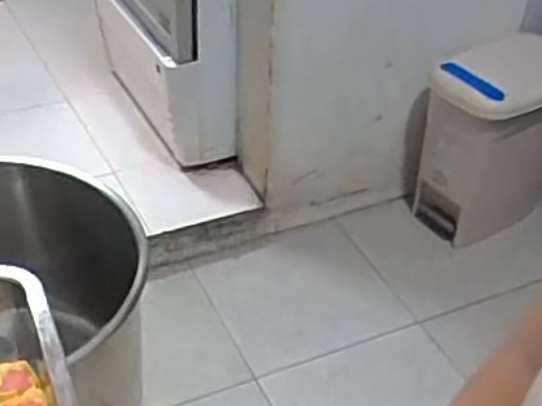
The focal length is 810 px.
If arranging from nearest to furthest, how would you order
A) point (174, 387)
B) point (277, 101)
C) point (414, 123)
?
point (174, 387), point (277, 101), point (414, 123)

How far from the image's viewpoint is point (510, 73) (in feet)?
5.67

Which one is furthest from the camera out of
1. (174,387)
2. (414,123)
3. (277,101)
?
(414,123)

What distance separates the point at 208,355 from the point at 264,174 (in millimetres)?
439

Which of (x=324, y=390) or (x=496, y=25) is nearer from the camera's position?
(x=324, y=390)

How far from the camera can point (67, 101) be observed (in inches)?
86.77

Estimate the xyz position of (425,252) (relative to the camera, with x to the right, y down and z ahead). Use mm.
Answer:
(360, 116, 1921)

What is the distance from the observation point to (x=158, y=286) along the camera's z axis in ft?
5.83

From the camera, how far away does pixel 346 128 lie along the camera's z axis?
187.4 centimetres

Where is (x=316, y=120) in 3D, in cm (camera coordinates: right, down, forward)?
(10.2, -18.4, 182.9)

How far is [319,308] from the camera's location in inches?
69.81

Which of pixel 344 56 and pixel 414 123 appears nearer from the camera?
pixel 344 56

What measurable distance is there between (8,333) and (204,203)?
1.39m

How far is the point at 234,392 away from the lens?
1.59 metres

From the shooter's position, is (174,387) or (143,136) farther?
(143,136)

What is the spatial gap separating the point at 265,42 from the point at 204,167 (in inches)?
17.34

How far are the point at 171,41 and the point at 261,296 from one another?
587 mm

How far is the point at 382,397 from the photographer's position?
1592mm

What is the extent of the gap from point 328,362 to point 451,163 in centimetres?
53.9

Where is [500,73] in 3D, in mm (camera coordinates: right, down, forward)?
(484, -272, 1742)

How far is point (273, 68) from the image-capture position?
1.68 meters

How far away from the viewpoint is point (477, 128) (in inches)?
68.74

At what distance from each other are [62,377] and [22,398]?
0.118 ft
